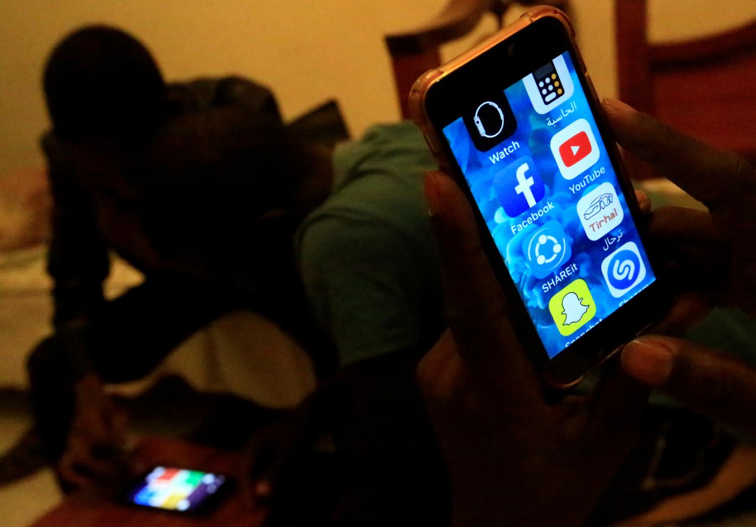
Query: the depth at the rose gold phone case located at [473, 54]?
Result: ~397 mm
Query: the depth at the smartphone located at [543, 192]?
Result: ~417 mm
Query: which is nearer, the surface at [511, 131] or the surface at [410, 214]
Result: The surface at [511, 131]
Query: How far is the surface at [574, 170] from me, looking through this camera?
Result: ~426 mm
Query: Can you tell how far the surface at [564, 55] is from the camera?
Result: ~423 mm
